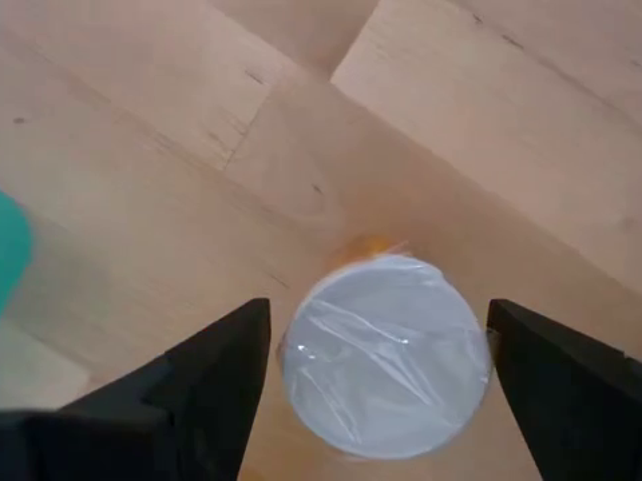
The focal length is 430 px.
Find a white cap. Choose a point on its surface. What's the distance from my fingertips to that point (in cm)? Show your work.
Where the fingertips would meet: pixel (387, 311), depth ≈ 10.9 cm
White cap: pixel (384, 361), depth ≈ 9.3 cm
Ahead = object depth − fingertip depth = 9.3 − 10.9 = -1.6 cm
Right of the fingertips ≈ -0.2 cm
Down from the fingertips ≈ 0.8 cm
Distance = √(ahead² + right² + down²) = √((-1.6)² + (-0.2)² + 0.8²) = 1.8 cm
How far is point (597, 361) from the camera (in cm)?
7.2
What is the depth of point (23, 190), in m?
0.161
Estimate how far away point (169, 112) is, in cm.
15.5
